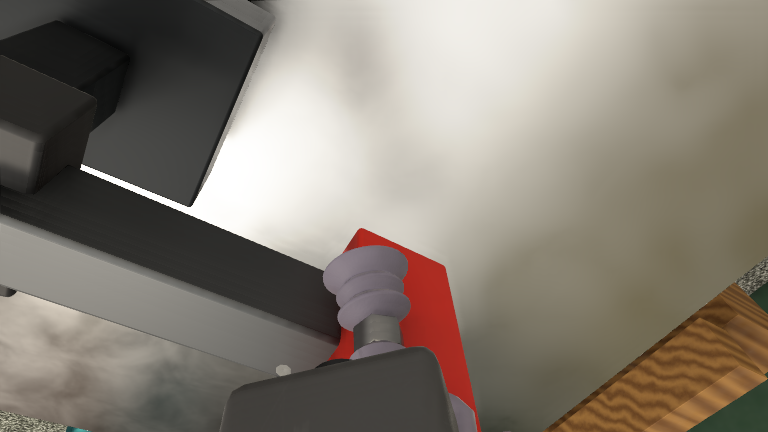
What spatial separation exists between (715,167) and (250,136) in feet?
1.012

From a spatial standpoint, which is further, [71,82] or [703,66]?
[703,66]

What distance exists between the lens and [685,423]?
108.6 centimetres

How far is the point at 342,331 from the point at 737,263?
1.201ft

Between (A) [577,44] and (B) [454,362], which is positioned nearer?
(B) [454,362]

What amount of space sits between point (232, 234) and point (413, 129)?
0.164 m

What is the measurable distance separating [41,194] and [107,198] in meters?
0.015

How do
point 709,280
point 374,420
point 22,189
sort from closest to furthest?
point 374,420 < point 22,189 < point 709,280

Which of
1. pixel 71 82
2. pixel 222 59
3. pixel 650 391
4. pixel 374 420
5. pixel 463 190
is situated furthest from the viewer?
pixel 650 391

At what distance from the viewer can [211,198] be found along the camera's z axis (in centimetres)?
30.4

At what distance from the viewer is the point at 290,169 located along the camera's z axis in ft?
0.969

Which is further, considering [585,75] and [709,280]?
[709,280]

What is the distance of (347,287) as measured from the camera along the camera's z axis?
0.122 m

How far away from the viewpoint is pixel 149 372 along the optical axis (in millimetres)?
397

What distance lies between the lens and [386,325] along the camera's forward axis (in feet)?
0.376

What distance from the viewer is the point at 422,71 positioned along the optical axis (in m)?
0.265

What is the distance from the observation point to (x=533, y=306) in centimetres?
37.6

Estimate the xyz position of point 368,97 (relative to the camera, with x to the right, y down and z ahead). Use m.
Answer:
(-0.009, -0.070, 0.272)

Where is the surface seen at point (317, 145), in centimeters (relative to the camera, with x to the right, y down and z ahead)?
(-4.2, -4.4, 28.7)

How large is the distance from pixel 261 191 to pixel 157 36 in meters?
0.127

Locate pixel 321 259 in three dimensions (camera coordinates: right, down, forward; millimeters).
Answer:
(-46, 32, 338)

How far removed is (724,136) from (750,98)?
0.085 feet

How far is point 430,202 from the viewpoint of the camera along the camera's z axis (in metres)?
0.315
